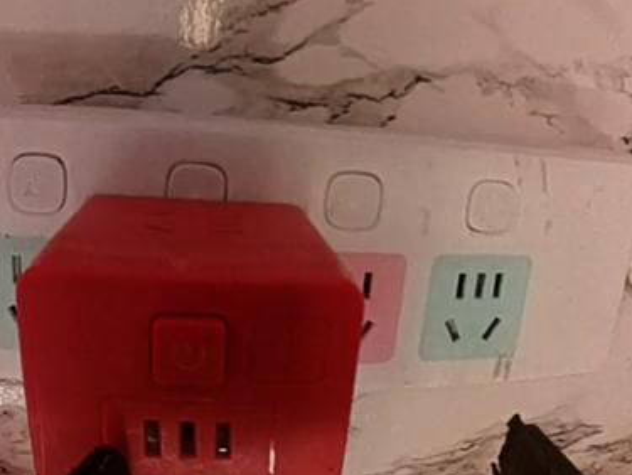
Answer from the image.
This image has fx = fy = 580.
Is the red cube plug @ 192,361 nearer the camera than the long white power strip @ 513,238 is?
yes

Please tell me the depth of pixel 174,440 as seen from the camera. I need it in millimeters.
98mm from the camera.

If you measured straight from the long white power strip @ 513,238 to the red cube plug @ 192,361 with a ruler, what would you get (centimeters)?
Around 11.1cm.

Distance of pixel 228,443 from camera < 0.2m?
yes

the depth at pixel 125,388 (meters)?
Looks like 0.093m.

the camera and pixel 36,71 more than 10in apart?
no

